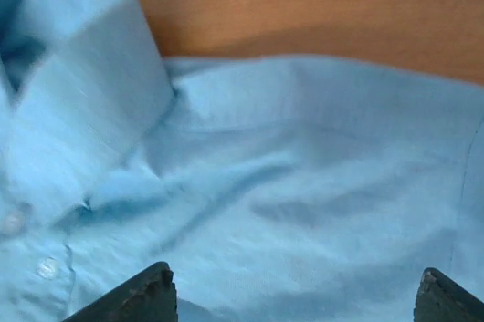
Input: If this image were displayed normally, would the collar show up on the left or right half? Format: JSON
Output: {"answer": "left"}
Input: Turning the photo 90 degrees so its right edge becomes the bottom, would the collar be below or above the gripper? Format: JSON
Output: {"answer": "above"}
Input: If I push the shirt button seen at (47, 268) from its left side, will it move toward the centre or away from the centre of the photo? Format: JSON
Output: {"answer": "toward the centre"}
